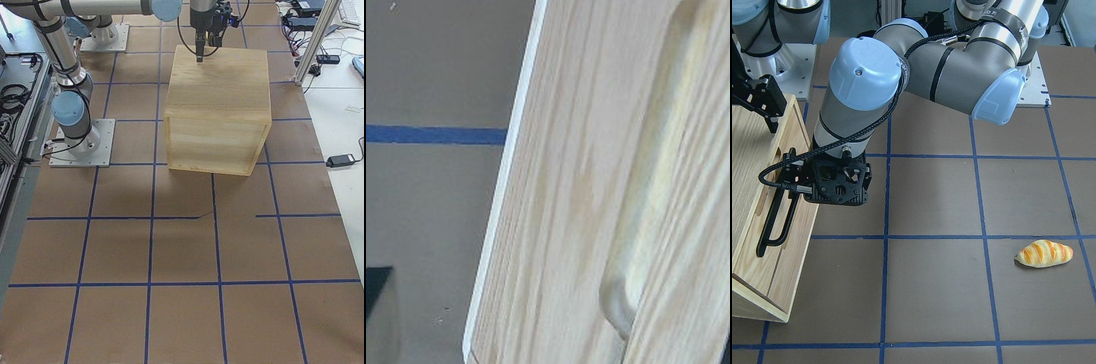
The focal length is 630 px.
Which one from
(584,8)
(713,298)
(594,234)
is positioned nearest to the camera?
(713,298)

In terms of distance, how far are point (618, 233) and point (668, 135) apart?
4.2 centimetres

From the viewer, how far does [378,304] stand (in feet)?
0.424

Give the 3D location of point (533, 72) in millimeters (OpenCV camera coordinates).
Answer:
(-8, -60, 340)

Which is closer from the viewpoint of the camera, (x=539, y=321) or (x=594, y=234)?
(x=594, y=234)

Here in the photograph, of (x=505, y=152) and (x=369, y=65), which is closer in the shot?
(x=369, y=65)

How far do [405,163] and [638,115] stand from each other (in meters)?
0.163

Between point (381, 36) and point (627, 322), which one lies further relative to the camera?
point (381, 36)

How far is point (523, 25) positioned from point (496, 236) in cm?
12.2

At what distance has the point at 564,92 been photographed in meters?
0.300

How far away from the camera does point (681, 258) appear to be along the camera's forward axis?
0.666 feet

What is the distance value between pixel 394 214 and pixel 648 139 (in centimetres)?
18.3

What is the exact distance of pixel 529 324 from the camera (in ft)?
1.008

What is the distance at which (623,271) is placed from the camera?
0.238 metres

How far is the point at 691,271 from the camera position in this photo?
19.8cm

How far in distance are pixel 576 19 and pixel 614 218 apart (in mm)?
106

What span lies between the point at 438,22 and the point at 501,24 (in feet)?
0.118

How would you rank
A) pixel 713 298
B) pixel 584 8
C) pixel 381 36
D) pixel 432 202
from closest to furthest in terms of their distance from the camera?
1. pixel 713 298
2. pixel 584 8
3. pixel 381 36
4. pixel 432 202

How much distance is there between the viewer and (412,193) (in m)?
0.359

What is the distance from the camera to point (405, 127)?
34.5cm

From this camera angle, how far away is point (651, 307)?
0.707 ft

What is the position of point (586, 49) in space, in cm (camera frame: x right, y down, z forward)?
(1.8, -6.1, 28.4)

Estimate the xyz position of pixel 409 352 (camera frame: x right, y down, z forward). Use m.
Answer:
(-0.084, 0.104, 0.390)
